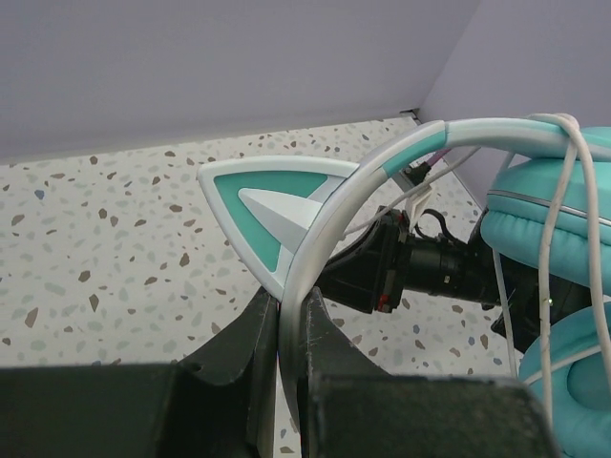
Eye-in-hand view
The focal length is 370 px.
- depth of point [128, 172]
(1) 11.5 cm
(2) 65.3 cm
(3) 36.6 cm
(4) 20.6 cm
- (2)
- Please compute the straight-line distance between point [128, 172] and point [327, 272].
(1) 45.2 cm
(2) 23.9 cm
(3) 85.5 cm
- (1)
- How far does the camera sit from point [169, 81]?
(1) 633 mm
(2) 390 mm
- (1)
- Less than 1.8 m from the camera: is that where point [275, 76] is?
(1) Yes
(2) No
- (1)
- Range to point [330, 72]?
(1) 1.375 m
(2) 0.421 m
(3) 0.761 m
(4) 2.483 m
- (3)
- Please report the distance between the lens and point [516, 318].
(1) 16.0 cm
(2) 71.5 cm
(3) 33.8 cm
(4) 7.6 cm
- (3)
